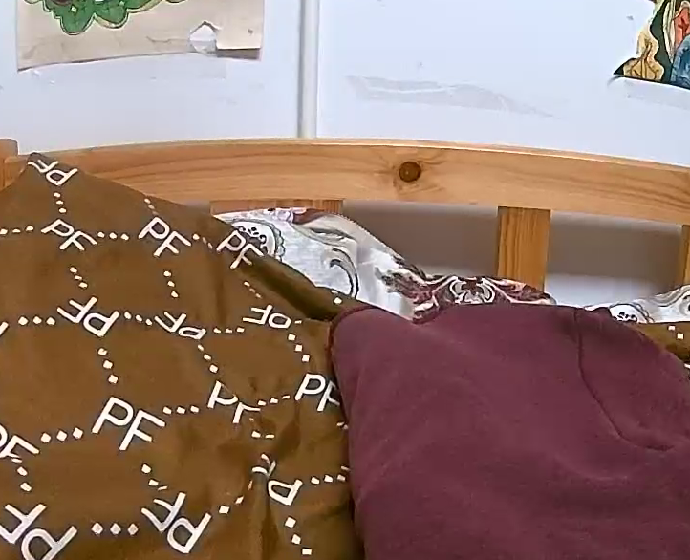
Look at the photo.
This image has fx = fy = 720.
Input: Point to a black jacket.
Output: Not visible
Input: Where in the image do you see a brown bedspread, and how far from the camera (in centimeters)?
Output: (33, 441), 32 cm
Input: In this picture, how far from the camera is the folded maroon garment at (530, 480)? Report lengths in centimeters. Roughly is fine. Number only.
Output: 27
